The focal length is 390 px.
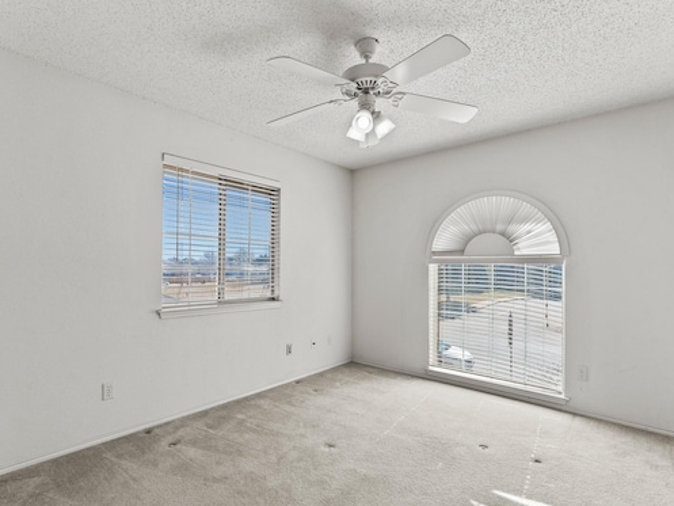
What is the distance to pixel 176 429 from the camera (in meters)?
2.93

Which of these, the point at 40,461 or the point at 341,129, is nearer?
the point at 40,461

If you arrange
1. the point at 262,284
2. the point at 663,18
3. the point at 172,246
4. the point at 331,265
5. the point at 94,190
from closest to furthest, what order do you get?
the point at 663,18 → the point at 94,190 → the point at 172,246 → the point at 262,284 → the point at 331,265

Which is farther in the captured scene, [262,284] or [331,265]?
[331,265]

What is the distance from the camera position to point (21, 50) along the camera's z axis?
2369 mm

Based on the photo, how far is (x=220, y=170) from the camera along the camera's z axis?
3580 millimetres

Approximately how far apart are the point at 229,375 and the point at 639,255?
11.8ft

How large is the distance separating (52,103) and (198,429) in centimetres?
250

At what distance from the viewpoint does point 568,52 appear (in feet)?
8.14

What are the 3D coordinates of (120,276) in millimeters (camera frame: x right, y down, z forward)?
(-1603, 171, 2840)

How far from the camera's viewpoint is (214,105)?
3.17 m

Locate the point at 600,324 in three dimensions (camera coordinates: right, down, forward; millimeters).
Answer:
(2209, 608, 3397)

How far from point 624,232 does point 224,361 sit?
11.7 feet

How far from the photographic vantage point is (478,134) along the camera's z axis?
3908mm

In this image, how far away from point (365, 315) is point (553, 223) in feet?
7.76

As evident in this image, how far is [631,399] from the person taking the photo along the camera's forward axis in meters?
3.23

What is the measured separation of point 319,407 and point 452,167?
9.21ft

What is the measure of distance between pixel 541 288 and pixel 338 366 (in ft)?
7.96

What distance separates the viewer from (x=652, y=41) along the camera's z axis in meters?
2.38

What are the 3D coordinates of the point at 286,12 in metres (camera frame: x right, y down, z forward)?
(-0.26, -1.24, 2.06)

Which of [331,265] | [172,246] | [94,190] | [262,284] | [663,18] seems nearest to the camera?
[663,18]

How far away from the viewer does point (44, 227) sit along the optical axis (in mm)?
2468

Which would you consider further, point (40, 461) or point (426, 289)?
point (426, 289)
